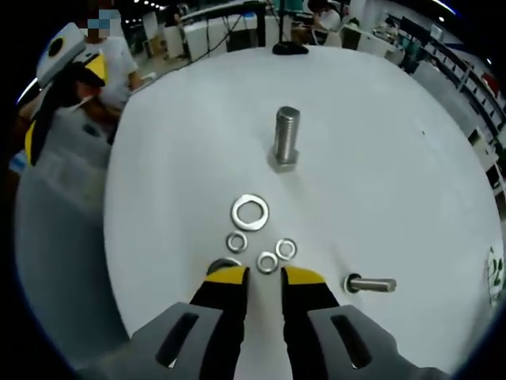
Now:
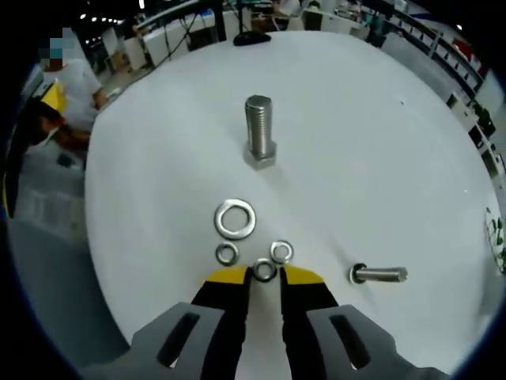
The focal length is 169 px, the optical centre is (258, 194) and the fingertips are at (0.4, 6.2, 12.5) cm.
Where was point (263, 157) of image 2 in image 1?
[285, 162]
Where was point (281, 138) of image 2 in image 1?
[305, 147]
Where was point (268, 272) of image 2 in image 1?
[271, 266]
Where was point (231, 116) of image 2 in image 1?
[261, 121]
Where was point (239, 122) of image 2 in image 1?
[268, 127]
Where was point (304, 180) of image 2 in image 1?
[318, 189]
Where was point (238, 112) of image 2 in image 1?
[268, 118]
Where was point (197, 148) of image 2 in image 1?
[225, 144]
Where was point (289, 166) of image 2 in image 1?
[307, 174]
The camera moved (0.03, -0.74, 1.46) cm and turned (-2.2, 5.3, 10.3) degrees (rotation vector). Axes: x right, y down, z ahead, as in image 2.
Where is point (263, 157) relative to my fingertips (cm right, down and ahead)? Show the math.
Match in image 1: (285, 162)
Lens distortion: small
With the camera's turn undone = (285, 162) rotated by (2.2, -5.3, -10.3) degrees = (263, 153)
Parallax in y = 153 - 157 = -4 px, too small to triangulate
Depth by eye ~ 14.5 cm
Right of the camera = (x - centre x) * depth / focal length = (263 - 258) * 14.5 / 169 = 0.4 cm
Down from the camera = (y - centre y) * depth / focal length = (157 - 194) * 14.5 / 169 = -3.2 cm
Offset = (right, down, depth) - fingertips = (0.4, -3.2, 14.5) - (0.4, 6.2, 12.5) = (0.0, -9.4, 2.0) cm
If I closed now, would that point be between the fingertips? no
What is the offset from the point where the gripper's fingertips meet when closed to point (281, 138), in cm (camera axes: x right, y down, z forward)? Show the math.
Match in image 1: (305, 147)
Lens distortion: small
With the camera's turn undone = (305, 147) rotated by (2.2, -5.3, -10.3) degrees = (279, 135)
Parallax in y = 135 - 138 = -3 px, too small to triangulate
Depth by eye ~ 16.8 cm
Right of the camera ~ 2.4 cm
Down from the camera ~ -5.8 cm
Offset = (right, down, depth) - fingertips = (2.4, -5.8, 16.8) - (0.4, 6.2, 12.5) = (2.0, -12.0, 4.3) cm
If I closed now, would that point be between the fingertips? no
